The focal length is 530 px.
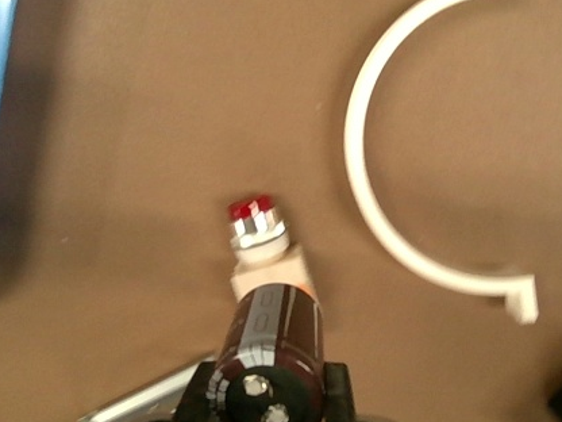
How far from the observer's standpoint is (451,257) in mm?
296

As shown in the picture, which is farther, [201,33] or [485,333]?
[485,333]

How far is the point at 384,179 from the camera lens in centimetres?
28.7

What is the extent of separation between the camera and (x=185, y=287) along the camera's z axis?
30.5cm

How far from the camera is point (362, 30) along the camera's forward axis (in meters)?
0.27

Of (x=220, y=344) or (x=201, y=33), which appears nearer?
(x=201, y=33)

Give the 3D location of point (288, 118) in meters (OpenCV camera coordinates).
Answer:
(0.004, -0.050, 0.283)

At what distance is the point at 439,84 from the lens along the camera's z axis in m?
0.28

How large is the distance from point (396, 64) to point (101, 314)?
8.61 inches

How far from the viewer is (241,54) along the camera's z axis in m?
0.28

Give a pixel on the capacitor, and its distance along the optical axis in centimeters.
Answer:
(269, 350), 12.7 centimeters

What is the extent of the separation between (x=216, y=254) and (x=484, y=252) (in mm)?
153

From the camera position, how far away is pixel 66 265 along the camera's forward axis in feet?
1.00

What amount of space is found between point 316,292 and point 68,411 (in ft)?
0.56

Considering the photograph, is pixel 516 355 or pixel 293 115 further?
pixel 516 355

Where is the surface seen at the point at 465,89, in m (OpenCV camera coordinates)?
(0.099, -0.065, 0.276)

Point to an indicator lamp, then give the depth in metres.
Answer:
(257, 241), 0.272 metres

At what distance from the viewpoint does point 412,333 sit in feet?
1.00
